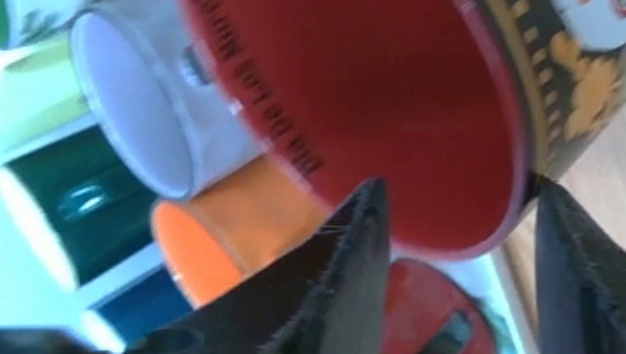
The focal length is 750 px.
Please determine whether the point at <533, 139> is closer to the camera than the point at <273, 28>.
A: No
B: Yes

B

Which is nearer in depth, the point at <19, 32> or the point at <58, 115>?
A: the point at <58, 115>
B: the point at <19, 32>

B

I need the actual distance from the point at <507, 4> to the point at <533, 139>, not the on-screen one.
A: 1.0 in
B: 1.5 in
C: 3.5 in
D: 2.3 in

A

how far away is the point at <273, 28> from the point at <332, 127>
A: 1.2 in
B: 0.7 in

A

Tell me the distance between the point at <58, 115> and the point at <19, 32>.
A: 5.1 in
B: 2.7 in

A

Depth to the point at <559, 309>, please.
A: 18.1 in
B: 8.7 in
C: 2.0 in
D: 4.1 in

D

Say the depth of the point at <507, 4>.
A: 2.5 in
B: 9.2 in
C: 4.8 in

C

